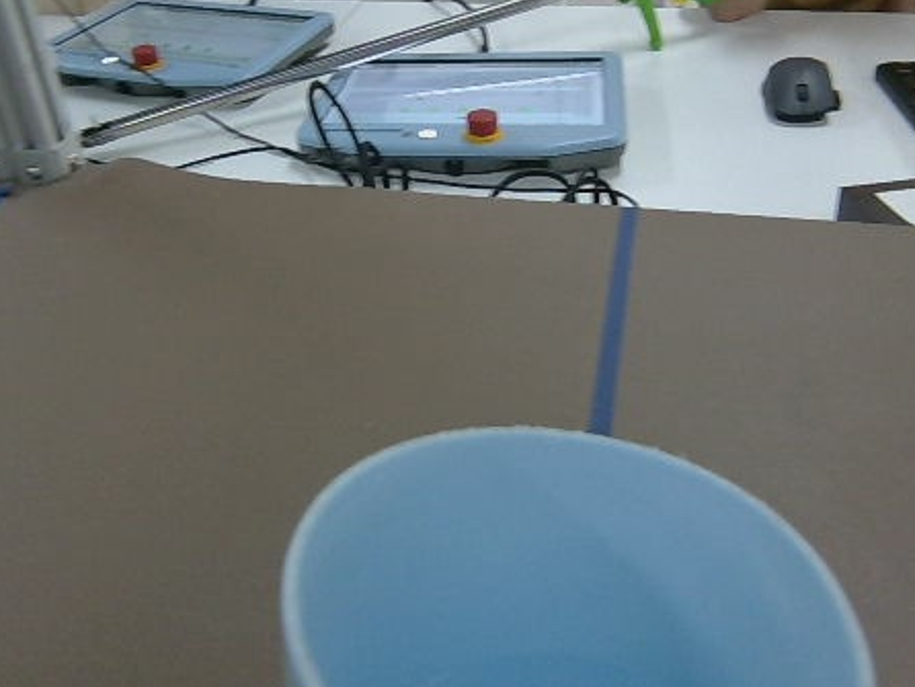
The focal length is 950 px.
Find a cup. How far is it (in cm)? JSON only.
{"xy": [657, 564], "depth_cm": 18.2}
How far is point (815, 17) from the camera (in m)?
1.136
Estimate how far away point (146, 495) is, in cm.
39.9
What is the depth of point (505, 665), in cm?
18.9
